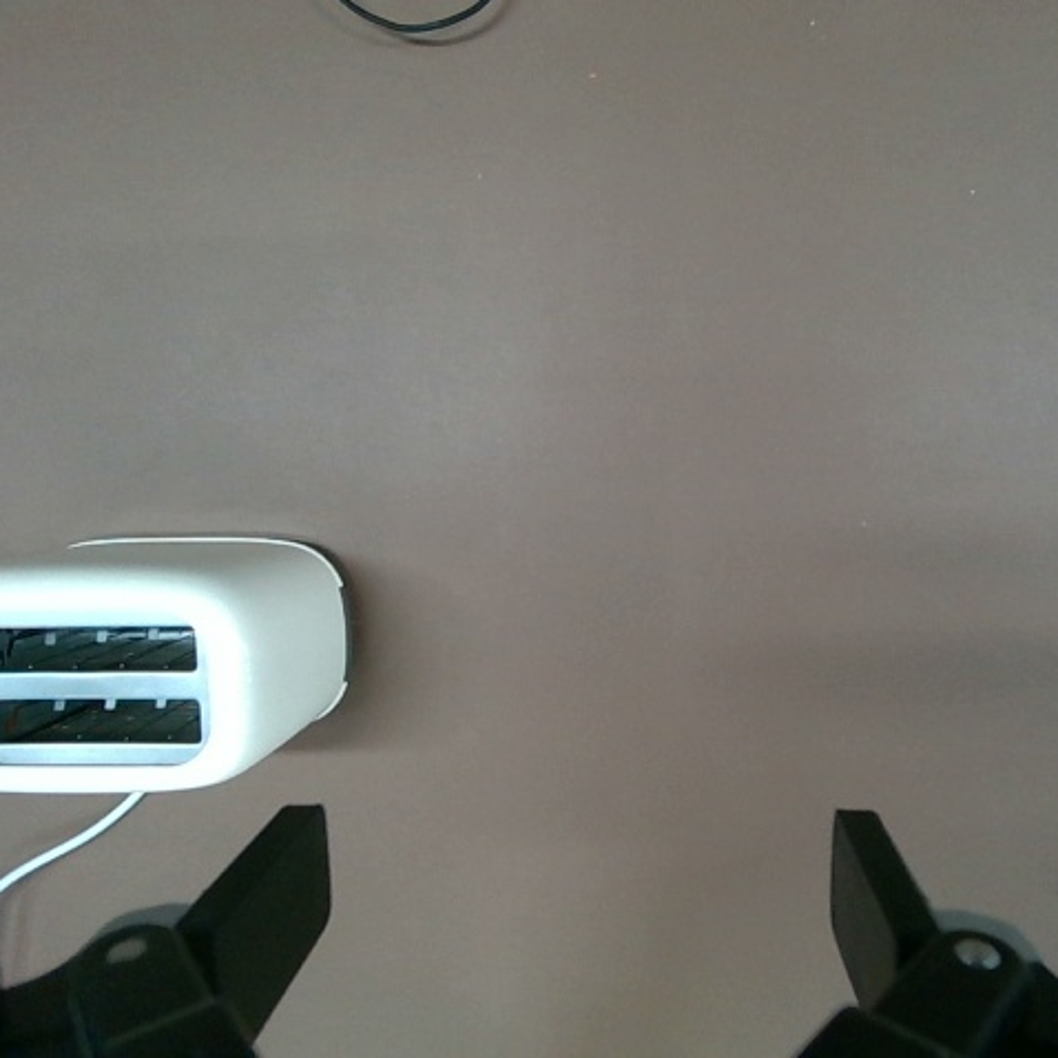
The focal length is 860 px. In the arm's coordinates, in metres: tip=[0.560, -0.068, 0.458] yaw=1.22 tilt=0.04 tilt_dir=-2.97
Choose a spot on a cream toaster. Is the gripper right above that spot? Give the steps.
Cream toaster: pixel (120, 669)
Going straight down, the gripper lands at: (633, 588)
Gap right in the picture ≈ -0.270 m
Gap up in the picture ≈ -0.020 m
Picture right, in the arm's axes = (cos(yaw), sin(yaw)) = (cos(1.22), sin(1.22)) = (0.344, 0.939)
Picture up, in the arm's axes = (-sin(yaw), cos(yaw)) = (-0.939, 0.344)
Move = gap right × picture right + gap up × picture up = -0.270 × (0.344, 0.939) + (-0.020) × (-0.939, 0.344) = (-0.074, -0.260) m
New position = tip + move = (0.560, -0.068) + (-0.074, -0.260) = (0.486, -0.328) m
Distance to move = √((-0.074)² + (-0.260)²) = 0.270 m
Lined up (within 0.02 m)? 0.270 ≥ 0.02, so no
